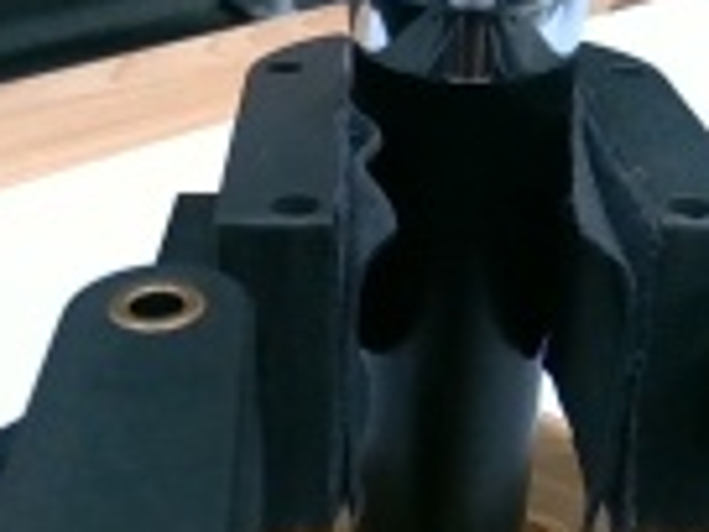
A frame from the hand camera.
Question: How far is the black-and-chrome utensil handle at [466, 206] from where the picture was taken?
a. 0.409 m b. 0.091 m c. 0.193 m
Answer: b. 0.091 m

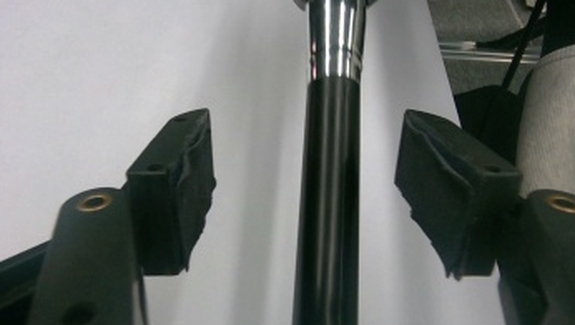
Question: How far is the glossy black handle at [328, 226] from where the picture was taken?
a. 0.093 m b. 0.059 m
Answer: a. 0.093 m

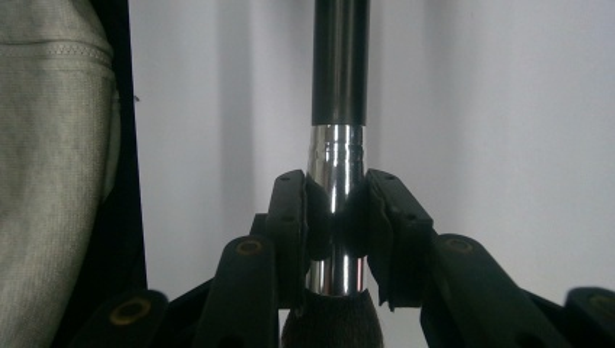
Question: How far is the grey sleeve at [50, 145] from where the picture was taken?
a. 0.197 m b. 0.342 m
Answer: a. 0.197 m

